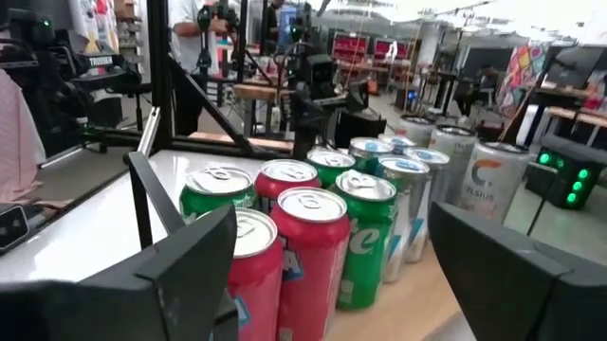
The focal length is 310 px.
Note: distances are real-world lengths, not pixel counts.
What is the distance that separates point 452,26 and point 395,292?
4.564 meters

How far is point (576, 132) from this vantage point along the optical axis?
3758 millimetres

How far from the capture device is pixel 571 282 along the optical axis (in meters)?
0.061

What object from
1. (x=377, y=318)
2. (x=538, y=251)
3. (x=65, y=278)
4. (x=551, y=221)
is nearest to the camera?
(x=538, y=251)

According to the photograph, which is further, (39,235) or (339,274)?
(39,235)

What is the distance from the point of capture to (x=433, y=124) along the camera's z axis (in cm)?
43.2

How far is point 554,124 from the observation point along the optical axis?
13.067 ft

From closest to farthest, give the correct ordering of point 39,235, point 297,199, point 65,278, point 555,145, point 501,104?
point 297,199
point 65,278
point 39,235
point 555,145
point 501,104

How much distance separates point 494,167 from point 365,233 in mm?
200

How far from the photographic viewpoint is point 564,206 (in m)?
3.407

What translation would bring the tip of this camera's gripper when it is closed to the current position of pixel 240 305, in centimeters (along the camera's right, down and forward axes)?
(-4.9, 6.4, 7.8)

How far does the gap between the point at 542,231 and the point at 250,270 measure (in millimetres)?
3454

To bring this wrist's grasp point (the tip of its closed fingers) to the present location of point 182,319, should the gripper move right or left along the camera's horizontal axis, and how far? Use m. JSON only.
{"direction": "left", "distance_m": 0.037}

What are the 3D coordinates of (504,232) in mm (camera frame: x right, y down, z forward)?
(56, 17, 85)

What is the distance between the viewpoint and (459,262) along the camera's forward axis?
0.297 ft

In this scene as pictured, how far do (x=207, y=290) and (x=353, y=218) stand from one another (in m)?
0.202

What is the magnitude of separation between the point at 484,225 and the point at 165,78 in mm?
818

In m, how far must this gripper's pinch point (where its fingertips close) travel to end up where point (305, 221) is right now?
0.116

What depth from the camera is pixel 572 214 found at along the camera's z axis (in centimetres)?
322.0

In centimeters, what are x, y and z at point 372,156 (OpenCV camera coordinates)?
(7.8, -1.7, 35.1)

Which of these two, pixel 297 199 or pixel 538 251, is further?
pixel 297 199

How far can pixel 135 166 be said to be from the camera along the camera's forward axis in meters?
0.239

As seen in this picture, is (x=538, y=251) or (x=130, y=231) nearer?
(x=538, y=251)

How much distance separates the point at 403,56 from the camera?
4192mm

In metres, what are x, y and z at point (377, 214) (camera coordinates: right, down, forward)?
(0.064, 0.037, 0.267)

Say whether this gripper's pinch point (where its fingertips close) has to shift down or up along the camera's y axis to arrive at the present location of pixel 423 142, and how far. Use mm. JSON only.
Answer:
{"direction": "up", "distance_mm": 59}

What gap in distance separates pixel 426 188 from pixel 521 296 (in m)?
0.288
